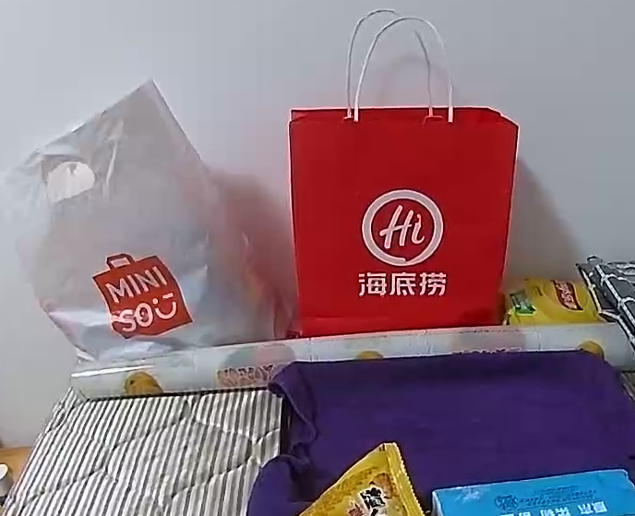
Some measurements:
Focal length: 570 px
what's the real distance the point at column 29, row 49 to the point at column 312, row 377
[A] 552 millimeters
[B] 960 millimeters

A

Please report the distance between the lens and the point at column 312, row 377.
[A] 363 millimeters
[B] 233 millimeters
[C] 564 millimeters
[D] 150 millimeters

C

quick q: the point at column 29, row 49 farther from cam than the point at column 248, row 438?
[A] Yes
[B] No

A

If you stretched a string from the point at column 41, row 345 straight to the point at column 330, row 138, how long would it be?
[A] 907 millimeters
[B] 1584 millimeters
[C] 519 millimeters
[D] 2767 millimeters

C

How far from the point at column 545, row 317 is the point at column 248, row 438?
[A] 1455 millimeters
[B] 734 millimeters
[C] 370 millimeters

C

is the point at column 41, row 345 nearer to camera compared to the point at column 545, row 317
[A] No
[B] Yes

A

